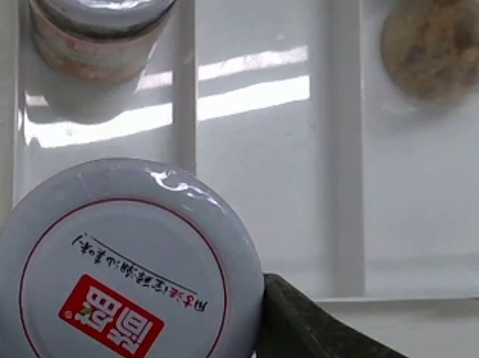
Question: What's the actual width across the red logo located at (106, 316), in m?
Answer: roughly 0.011 m

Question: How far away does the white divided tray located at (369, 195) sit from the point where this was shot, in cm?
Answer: roughly 31.2 cm

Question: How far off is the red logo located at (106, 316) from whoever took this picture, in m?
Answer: roughly 0.128 m

